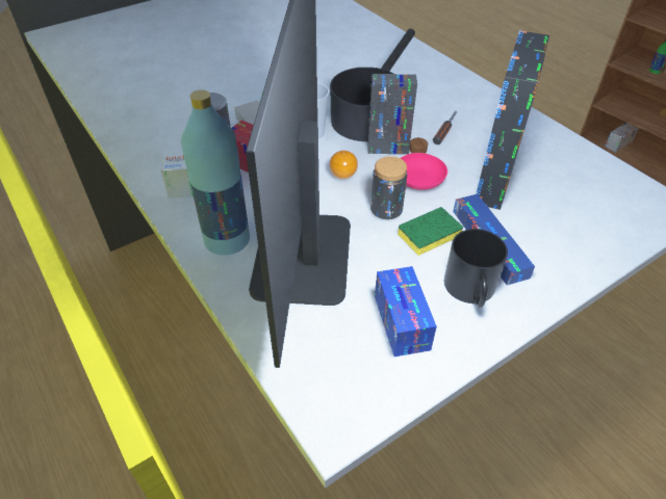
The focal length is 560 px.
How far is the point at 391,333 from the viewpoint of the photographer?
0.890 m

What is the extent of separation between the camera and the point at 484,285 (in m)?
0.902

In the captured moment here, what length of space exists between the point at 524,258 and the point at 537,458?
102.5cm

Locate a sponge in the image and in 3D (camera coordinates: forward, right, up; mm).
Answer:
(429, 231), at (1060, 180, 34)

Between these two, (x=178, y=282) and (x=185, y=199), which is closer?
(x=185, y=199)

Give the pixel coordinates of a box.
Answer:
(391, 112)

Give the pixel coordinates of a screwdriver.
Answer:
[443, 130]

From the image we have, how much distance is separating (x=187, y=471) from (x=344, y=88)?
1.218 metres

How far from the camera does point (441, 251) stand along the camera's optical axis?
106.0cm

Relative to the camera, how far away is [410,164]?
1220 millimetres

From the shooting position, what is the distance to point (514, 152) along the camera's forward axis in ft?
3.395

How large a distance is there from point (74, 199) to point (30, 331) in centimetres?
73.3

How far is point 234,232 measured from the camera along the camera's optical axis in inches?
40.04

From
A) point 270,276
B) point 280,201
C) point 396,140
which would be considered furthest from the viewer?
point 396,140

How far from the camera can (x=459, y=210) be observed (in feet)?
3.624

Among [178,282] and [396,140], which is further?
[178,282]

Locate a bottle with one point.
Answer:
[214,177]

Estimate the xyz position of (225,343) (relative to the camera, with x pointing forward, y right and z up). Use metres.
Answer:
(2.034, -0.389, -0.340)

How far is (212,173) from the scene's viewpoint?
90.8cm

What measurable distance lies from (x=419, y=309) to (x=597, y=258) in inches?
15.75

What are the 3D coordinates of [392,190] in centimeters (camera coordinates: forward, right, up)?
(105.5, 11.2, 11.0)
